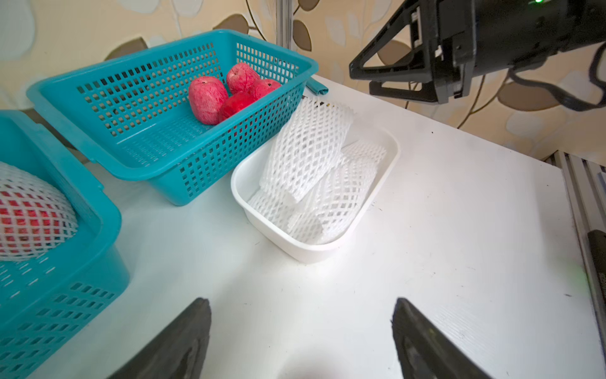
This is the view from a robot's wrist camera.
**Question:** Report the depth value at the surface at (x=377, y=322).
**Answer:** Around 23.2 centimeters.

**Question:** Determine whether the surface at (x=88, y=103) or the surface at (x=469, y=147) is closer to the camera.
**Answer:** Pretty sure it's the surface at (x=88, y=103).

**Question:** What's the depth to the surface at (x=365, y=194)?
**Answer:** Roughly 24.9 centimeters.

